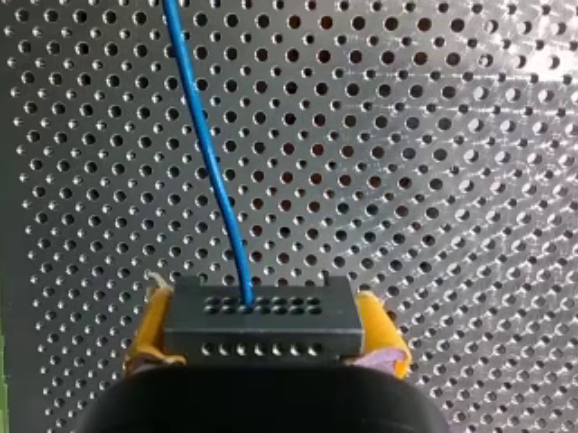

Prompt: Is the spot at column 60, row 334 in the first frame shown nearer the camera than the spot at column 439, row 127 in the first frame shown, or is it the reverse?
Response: The spot at column 439, row 127 in the first frame shown

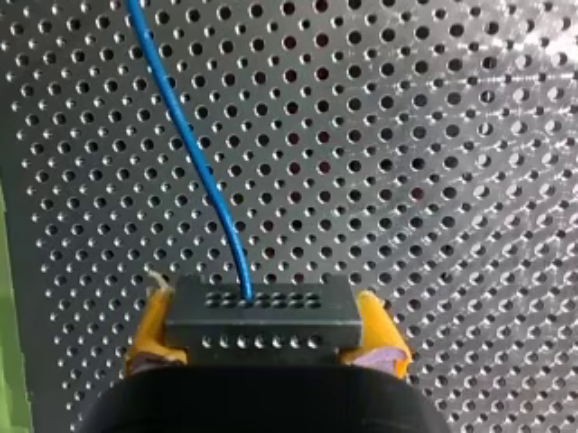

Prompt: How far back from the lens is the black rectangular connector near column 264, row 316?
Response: ~11.2 cm

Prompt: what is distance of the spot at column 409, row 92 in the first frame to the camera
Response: ~35.9 cm

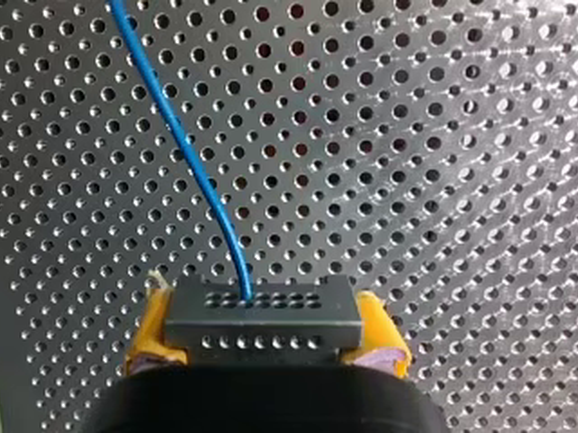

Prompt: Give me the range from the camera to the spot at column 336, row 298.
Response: ~11.9 cm

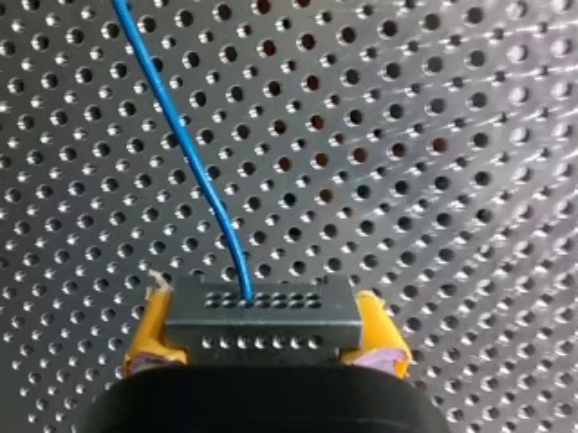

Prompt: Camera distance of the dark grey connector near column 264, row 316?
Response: ~11.1 cm

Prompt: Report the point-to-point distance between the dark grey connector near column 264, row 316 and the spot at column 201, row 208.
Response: ~20.0 cm

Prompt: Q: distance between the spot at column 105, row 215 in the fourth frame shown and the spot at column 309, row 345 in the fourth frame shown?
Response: ~22.9 cm

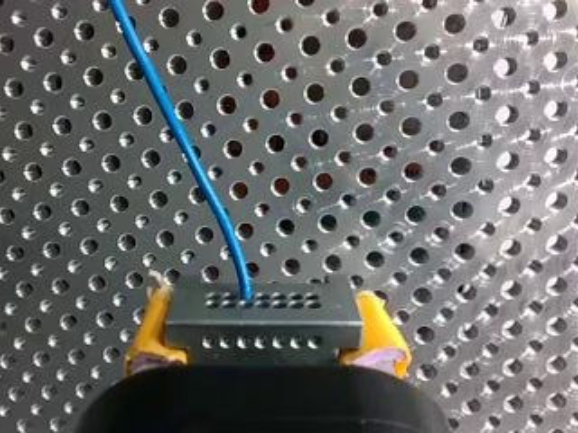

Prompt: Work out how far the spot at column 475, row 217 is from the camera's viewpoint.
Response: ~25.4 cm

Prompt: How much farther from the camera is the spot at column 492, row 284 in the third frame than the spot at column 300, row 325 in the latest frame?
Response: 25.6 cm

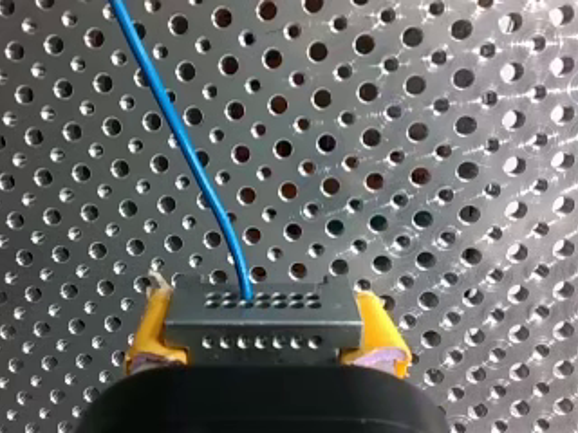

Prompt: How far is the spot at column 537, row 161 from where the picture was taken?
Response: ~24.8 cm

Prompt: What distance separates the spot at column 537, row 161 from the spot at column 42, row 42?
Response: ~23.1 cm

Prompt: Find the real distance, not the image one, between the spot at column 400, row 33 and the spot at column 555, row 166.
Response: ~9.1 cm

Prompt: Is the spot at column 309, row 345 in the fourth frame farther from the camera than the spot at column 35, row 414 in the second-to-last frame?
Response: No

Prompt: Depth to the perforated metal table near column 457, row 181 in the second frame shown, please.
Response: ~36.2 cm

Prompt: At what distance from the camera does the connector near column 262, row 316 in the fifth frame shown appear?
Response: ~11.0 cm

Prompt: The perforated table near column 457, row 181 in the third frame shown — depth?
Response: ~34.6 cm

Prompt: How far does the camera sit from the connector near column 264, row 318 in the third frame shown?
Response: ~11.2 cm

